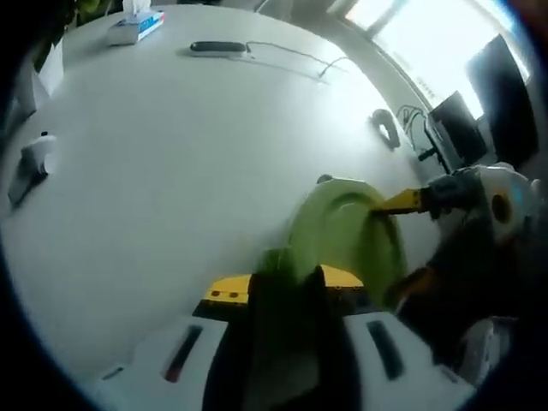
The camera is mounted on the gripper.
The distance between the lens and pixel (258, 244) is 183mm.
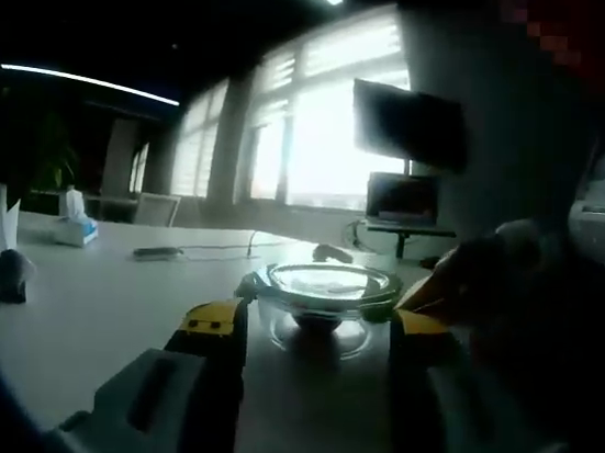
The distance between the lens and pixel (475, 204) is 973mm.
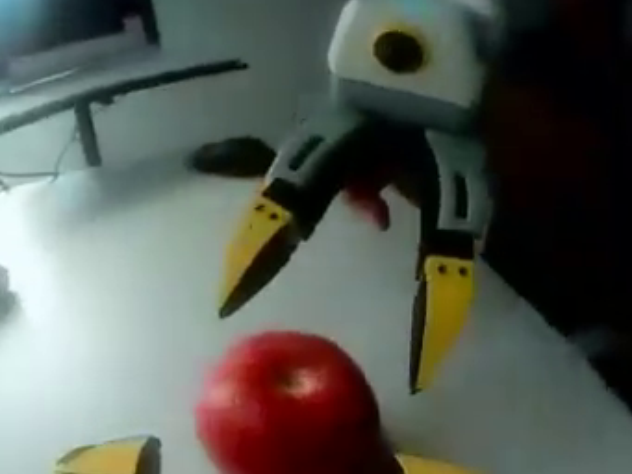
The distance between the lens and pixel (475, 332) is 224mm.
